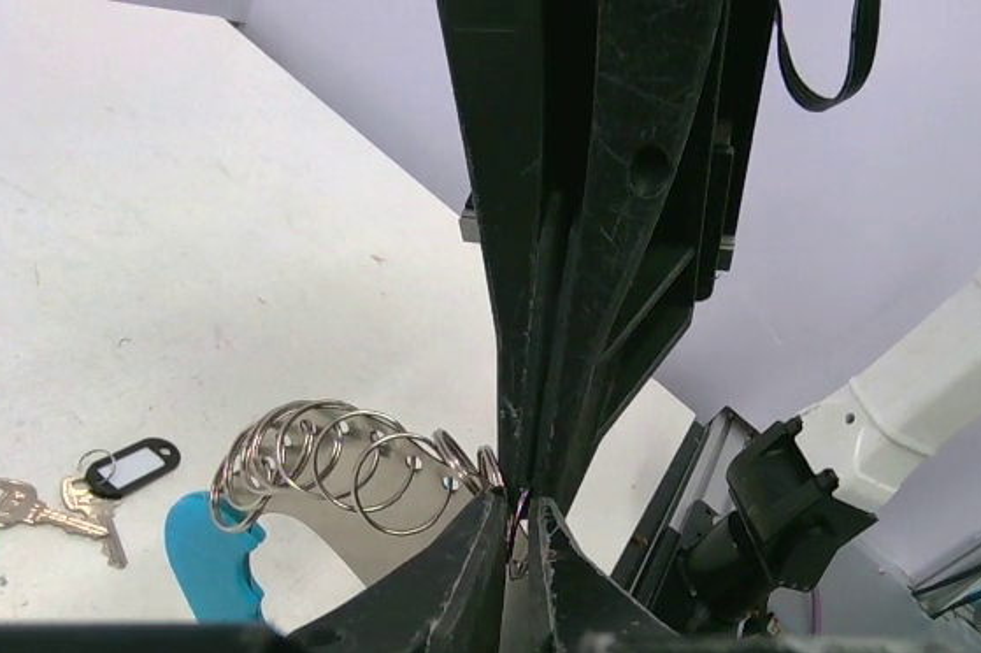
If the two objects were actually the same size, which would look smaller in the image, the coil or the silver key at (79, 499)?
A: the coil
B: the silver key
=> B
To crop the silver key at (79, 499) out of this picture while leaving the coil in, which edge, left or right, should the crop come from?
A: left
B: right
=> A
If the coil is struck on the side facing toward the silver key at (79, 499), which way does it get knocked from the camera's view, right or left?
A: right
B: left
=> A
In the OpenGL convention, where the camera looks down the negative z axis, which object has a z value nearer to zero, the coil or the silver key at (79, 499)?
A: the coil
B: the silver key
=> A
